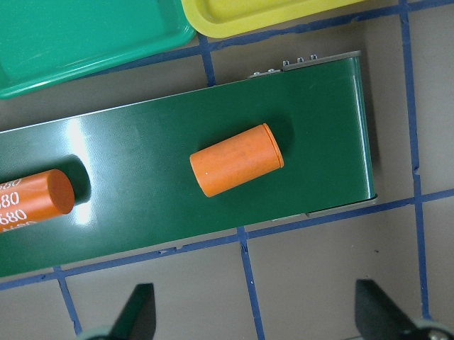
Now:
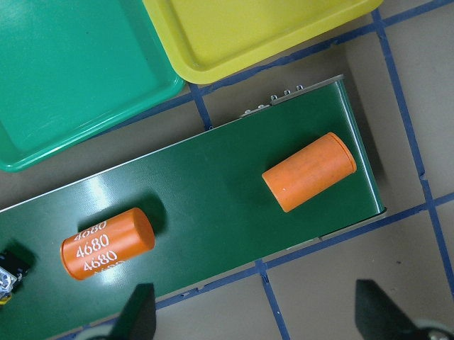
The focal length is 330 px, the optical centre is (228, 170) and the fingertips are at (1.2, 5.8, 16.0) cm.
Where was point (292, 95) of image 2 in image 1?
[305, 64]
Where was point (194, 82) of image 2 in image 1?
[204, 34]
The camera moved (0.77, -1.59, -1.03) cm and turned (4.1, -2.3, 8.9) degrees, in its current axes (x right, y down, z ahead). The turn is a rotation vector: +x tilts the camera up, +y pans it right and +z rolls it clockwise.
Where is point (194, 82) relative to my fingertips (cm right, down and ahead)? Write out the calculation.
In image 1: (204, 34)
Lens distortion: small
Corrected for the turn = (204, 34) rotated by (-4.1, 2.3, -8.9) degrees = (199, 65)
Disparity in y = 65 - 82 = -17 px
Pixels from centre = 65 - 170 = -105 px
Depth = (focal length × move down - pixels from centre × move ahead) / disparity = (330 × (-1.59) - (-105) × (-1.03)) / (-17) = (-524.7 - 108.15) / (-17) = -632.85 / (-17) = 37.2 cm
Right of the camera = (x - centre x) × depth / focal length = (194 - 228) × 37.2 / 330 = -3.8 cm
Down from the camera = (y - centre y) × depth / focal length = (82 - 170) × 37.2 / 330 = -9.9 cm
Offset = (right, down, depth) - fingertips = (-3.8, -9.9, 37.2) - (1.2, 5.8, 16.0) = (-5.0, -15.7, 21.2) cm
Would the fingertips close on that exact spot? no
